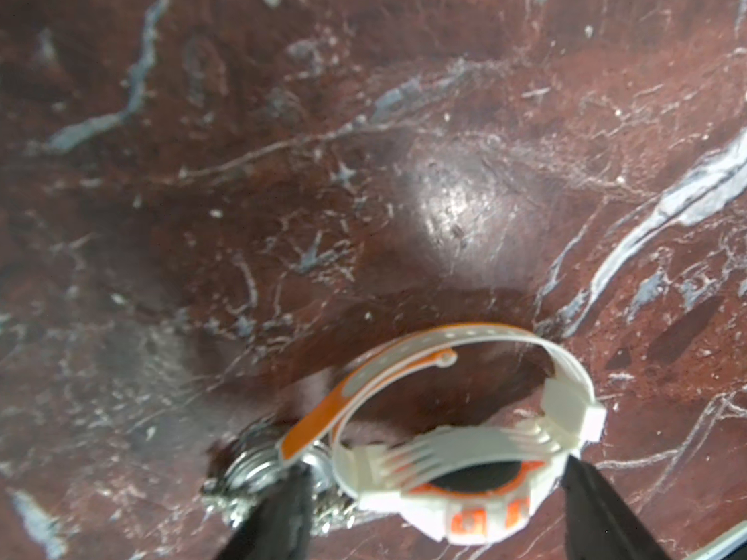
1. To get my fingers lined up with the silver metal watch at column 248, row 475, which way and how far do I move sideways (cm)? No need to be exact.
Probably 5 centimeters to the left.
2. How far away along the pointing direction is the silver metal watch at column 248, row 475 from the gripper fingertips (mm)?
That'd be 8 millimeters.
